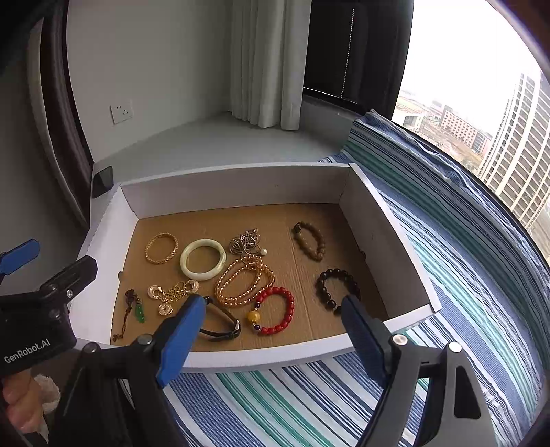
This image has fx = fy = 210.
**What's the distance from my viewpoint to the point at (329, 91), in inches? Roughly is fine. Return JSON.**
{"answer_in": 27}

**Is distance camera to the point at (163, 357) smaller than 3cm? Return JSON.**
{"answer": false}

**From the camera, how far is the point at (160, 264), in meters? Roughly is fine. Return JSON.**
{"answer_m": 0.33}

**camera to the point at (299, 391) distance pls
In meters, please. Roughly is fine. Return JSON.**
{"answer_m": 0.22}

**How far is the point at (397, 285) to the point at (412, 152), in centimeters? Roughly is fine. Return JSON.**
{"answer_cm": 40}

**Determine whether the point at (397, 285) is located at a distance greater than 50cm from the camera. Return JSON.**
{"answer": false}

